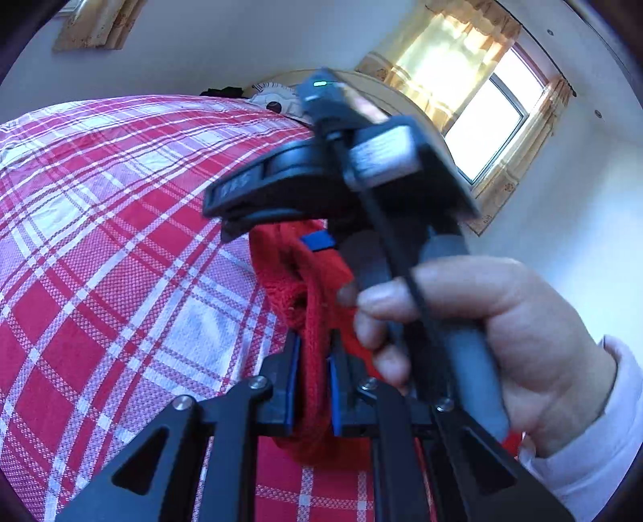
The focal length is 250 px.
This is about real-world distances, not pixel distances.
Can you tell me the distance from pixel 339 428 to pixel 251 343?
0.097m

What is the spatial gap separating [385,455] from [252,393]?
0.150 ft

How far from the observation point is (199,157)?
28.8 cm

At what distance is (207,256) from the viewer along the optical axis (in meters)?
0.179

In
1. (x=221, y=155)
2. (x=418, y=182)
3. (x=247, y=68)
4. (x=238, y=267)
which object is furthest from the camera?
(x=247, y=68)

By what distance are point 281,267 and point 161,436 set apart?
0.120 metres

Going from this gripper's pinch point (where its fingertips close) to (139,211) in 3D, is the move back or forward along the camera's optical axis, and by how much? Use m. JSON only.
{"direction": "forward", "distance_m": 0.035}

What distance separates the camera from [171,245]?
0.540 ft

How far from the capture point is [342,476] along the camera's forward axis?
0.109 meters

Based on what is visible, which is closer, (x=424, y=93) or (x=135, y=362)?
(x=135, y=362)

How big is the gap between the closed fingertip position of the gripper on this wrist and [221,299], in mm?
72

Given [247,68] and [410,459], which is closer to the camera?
[410,459]

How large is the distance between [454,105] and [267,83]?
1.339 metres

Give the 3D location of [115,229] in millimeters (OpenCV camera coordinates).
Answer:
(-151, -33, 139)

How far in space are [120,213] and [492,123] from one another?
229.0 centimetres

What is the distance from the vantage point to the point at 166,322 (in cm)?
12.4

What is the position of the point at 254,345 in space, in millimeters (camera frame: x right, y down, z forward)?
(-38, 46, 148)

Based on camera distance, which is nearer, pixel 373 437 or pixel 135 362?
pixel 373 437

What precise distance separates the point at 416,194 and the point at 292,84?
5.957 feet

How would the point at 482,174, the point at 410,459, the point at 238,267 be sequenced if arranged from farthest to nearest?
the point at 482,174, the point at 238,267, the point at 410,459

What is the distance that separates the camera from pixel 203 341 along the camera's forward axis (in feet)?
0.426

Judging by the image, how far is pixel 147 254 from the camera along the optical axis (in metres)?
0.146

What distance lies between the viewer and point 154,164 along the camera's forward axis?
0.222 metres

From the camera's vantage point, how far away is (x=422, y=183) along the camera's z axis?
0.301ft

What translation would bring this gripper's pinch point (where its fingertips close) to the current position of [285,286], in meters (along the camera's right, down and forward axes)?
(-0.016, -0.027, 0.012)

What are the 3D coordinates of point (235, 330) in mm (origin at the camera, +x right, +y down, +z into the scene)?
(-50, 37, 148)

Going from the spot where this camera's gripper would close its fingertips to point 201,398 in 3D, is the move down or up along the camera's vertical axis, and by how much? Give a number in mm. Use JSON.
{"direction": "down", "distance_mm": 30}
